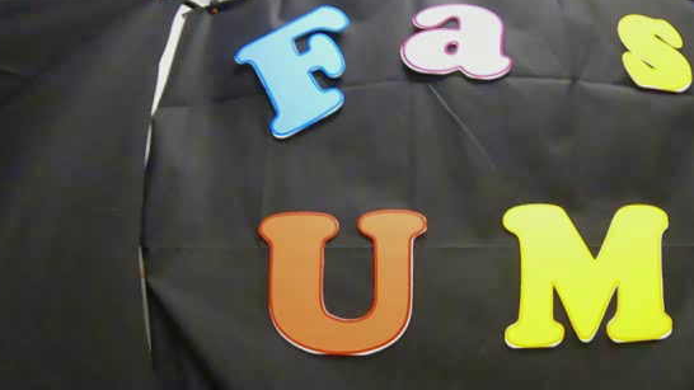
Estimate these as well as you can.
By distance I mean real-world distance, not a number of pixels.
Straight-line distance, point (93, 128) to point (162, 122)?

188 mm.

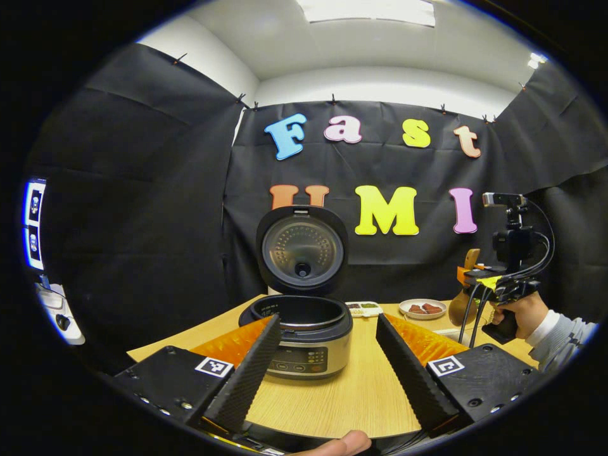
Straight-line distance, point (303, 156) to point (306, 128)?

225 mm.

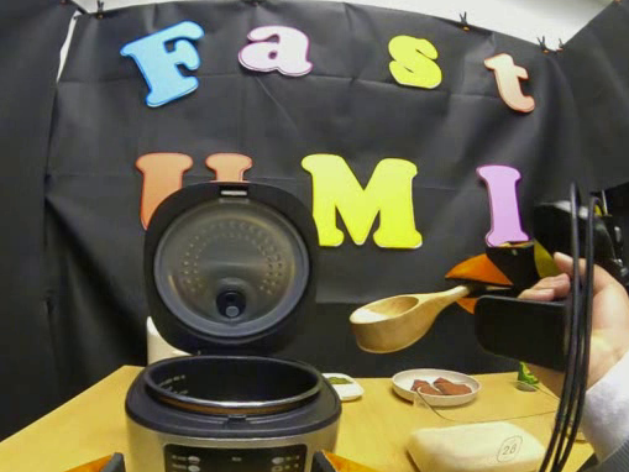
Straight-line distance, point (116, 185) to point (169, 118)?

281 mm.

